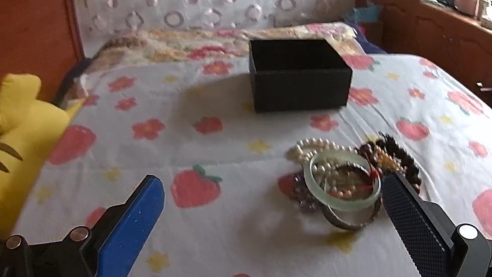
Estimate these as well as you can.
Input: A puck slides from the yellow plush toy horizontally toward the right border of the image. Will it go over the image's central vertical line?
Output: yes
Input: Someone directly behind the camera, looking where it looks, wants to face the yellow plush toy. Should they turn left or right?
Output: left
